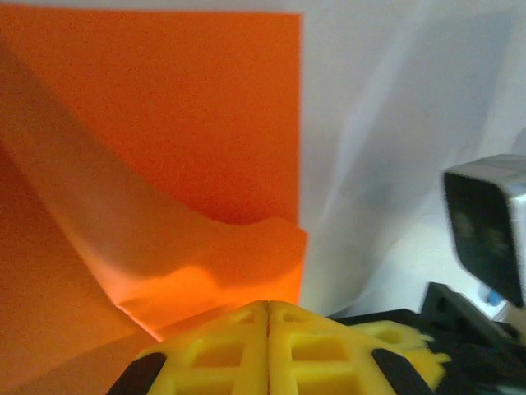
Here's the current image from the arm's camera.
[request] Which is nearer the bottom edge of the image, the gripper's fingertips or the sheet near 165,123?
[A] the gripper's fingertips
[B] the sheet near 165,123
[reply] A
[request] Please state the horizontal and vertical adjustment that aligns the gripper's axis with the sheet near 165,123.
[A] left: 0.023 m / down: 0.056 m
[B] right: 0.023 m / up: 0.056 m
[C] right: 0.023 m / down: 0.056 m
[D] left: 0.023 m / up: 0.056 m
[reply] D
